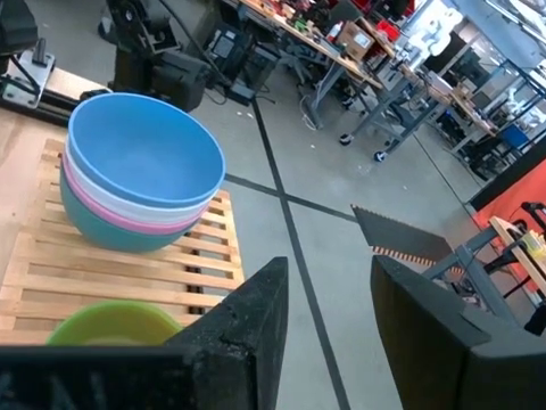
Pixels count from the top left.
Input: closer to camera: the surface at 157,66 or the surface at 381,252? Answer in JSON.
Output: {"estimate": "surface at 157,66"}
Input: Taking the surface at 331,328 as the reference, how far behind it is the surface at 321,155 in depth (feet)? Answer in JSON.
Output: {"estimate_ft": 4.8}
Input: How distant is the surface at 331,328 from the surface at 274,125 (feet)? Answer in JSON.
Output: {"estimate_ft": 6.4}
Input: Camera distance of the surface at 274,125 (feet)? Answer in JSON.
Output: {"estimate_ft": 11.0}
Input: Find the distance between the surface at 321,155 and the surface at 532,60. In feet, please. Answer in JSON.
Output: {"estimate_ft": 13.7}
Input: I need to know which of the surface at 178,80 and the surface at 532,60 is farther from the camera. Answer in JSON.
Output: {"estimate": "surface at 532,60"}
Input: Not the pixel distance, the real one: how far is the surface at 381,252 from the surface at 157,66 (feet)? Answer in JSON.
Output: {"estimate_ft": 8.7}
